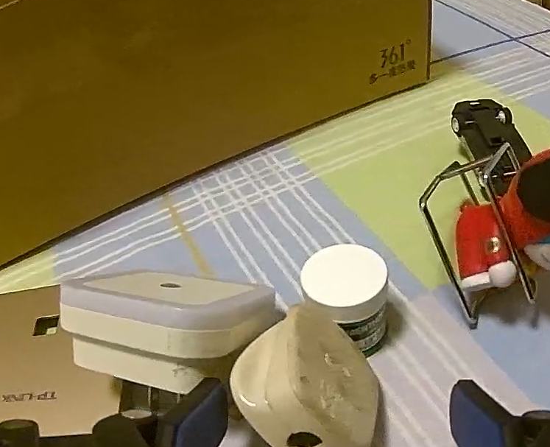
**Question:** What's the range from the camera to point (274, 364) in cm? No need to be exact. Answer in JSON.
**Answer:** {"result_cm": 15}

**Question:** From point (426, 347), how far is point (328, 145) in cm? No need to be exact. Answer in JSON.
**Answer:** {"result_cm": 15}

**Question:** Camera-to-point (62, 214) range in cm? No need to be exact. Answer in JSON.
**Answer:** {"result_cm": 28}

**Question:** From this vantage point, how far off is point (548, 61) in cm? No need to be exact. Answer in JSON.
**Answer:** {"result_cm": 36}

